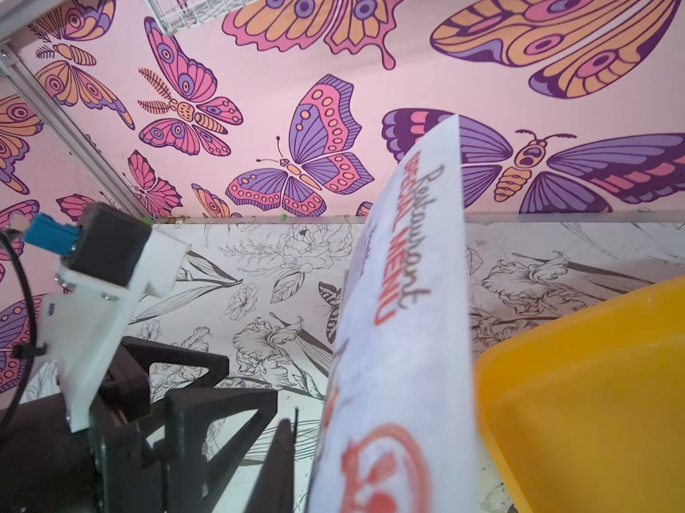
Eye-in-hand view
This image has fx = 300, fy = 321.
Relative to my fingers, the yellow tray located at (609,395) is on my right.
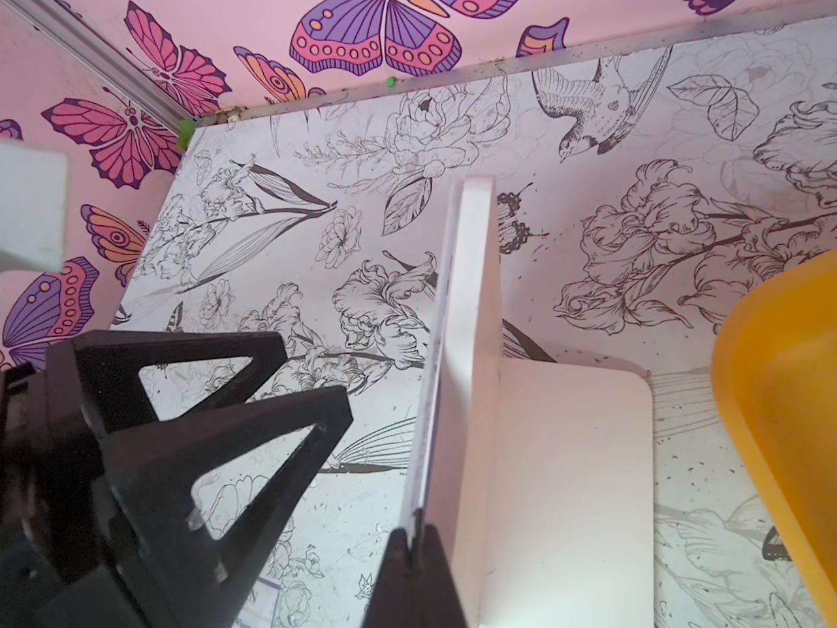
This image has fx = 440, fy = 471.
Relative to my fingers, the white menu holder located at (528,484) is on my right.
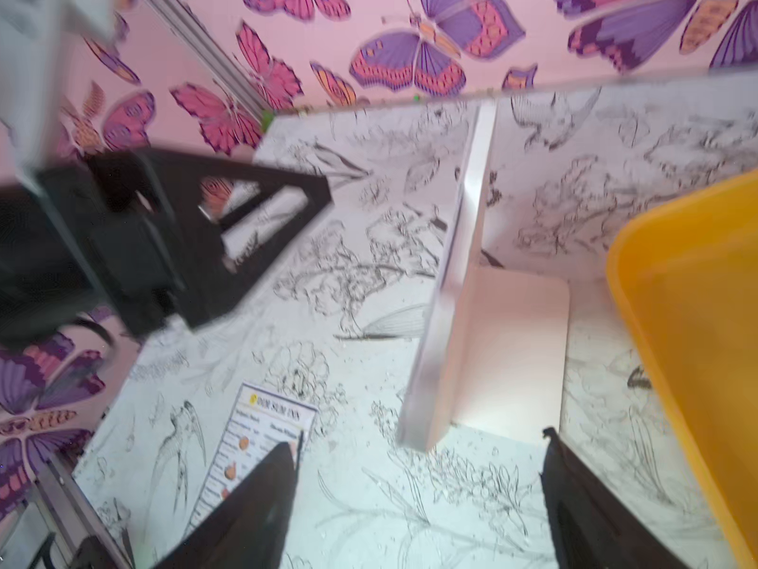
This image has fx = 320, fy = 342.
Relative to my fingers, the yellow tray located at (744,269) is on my right.
